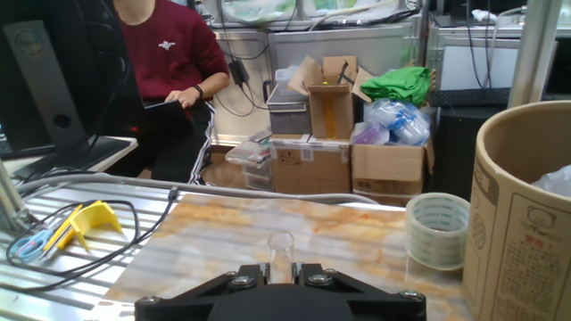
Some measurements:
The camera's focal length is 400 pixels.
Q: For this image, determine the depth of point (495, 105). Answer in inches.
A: Approximately 66.7 inches.
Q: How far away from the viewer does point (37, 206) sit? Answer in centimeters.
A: Around 78.2 centimeters.
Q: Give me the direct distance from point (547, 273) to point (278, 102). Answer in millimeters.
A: Around 1565 millimeters, point to point.
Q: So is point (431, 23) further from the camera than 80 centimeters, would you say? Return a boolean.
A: true
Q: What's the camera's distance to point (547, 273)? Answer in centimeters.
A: Roughly 35.8 centimeters.
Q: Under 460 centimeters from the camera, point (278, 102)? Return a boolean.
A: true
